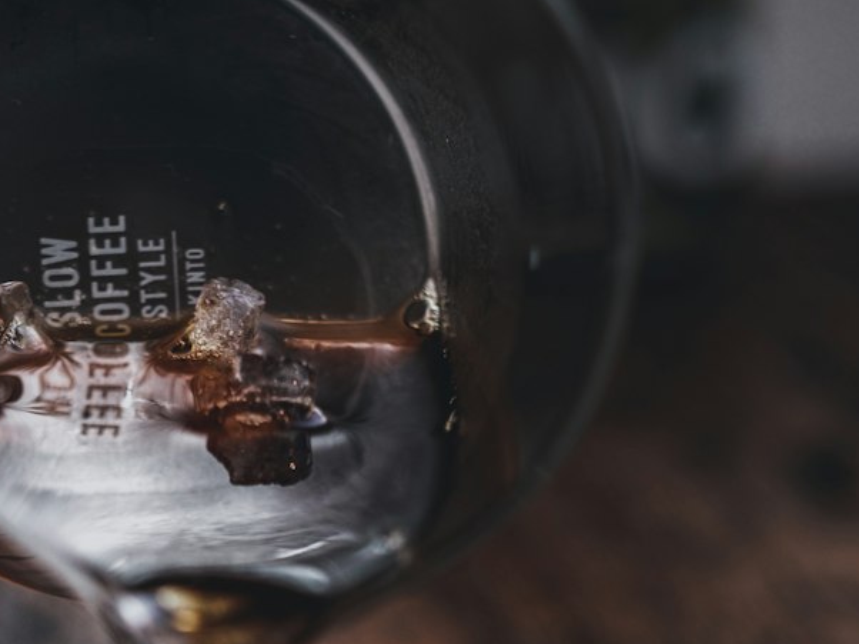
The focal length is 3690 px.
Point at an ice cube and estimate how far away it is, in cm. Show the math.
Position in the image: (257, 391)
Opposite edges: (191, 389), (313, 396)
Size in pixels = sqrt((313 - 191)**2 + (396 - 389)**2) = 122 px
Real size ~ 1.5 cm
Depth = focal length * real size / size in pixels = 3690 * 1.5 / 122 = 45.4 cm
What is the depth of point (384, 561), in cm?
46.1
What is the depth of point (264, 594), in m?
0.456
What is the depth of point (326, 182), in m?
0.454
